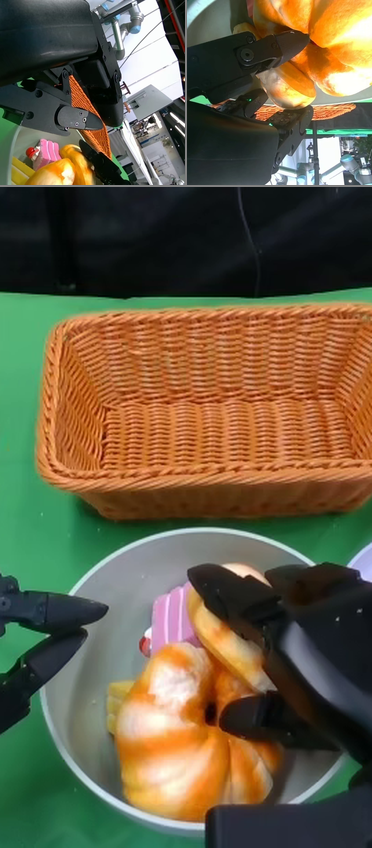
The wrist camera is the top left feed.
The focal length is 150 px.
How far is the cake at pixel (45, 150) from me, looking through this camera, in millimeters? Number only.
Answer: 216
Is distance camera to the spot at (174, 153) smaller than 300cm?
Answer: No
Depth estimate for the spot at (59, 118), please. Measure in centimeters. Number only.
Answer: 12
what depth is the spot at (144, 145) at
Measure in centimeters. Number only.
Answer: 562
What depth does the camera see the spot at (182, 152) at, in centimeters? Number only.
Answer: 549
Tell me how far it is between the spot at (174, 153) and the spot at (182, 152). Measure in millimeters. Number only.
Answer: 341
